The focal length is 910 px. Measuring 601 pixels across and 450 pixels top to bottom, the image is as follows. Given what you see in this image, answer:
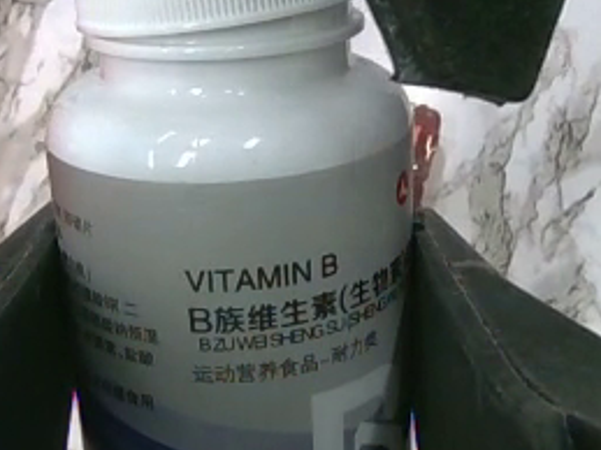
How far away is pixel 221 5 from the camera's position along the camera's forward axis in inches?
3.95

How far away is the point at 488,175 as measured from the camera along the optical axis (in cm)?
36.0

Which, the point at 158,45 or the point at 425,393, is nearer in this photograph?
the point at 158,45

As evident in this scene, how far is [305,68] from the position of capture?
0.107 metres

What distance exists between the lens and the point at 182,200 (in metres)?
0.104

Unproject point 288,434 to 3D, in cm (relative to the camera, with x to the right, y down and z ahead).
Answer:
(-0.1, 2.6, 11.6)

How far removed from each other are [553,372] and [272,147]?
0.039 metres

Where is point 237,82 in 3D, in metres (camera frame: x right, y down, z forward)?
(-0.007, -0.017, 0.104)

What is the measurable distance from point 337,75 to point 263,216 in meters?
0.020

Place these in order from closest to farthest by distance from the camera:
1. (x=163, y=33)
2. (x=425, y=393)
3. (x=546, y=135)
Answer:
(x=163, y=33) < (x=425, y=393) < (x=546, y=135)

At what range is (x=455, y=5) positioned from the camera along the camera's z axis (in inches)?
3.30

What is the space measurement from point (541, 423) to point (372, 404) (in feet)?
0.170

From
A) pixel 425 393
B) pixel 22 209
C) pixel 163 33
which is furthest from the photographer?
pixel 22 209

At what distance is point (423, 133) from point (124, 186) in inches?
9.87

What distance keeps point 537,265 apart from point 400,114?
245mm

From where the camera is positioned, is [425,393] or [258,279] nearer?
[258,279]

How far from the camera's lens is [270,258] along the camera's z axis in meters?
0.107

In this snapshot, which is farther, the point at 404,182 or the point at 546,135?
the point at 546,135

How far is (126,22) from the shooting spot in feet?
0.340

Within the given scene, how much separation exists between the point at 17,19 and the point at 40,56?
0.025 meters

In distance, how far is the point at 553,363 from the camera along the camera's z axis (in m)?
0.087

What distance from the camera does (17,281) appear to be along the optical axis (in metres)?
0.111

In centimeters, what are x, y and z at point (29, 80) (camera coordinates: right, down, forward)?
(-12.3, -6.6, 40.5)
